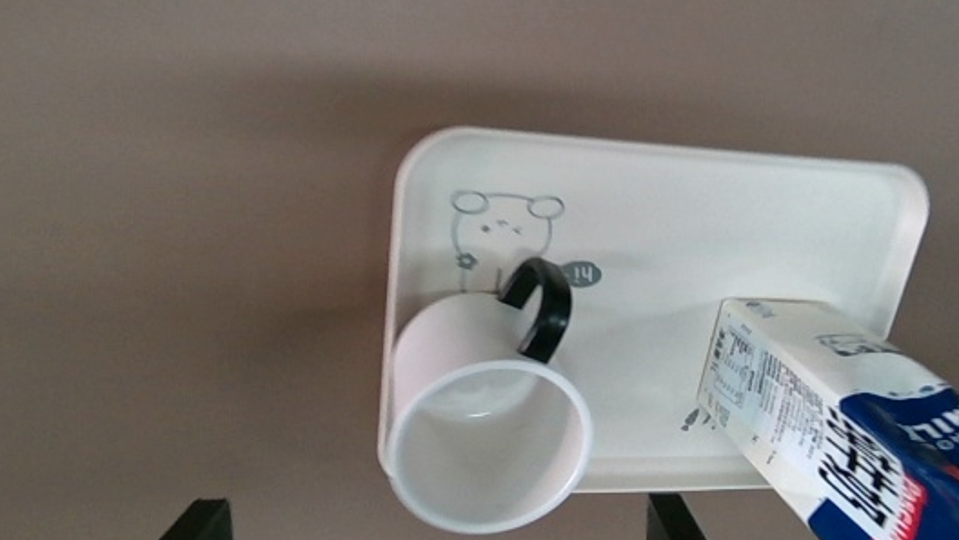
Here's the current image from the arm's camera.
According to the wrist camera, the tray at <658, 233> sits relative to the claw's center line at 5 cm up.
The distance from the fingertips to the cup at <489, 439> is 25 cm.
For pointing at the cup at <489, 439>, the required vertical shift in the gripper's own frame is down.
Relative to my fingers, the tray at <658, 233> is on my right.
